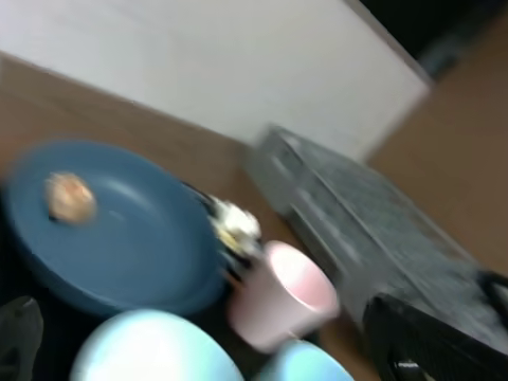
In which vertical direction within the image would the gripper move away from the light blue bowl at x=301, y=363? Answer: Up.
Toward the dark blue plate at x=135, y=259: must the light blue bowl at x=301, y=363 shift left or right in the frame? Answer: Left.
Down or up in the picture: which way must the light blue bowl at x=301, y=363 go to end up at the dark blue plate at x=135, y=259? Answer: Up.
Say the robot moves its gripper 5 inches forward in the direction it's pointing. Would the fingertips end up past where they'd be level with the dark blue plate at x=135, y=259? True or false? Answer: False.
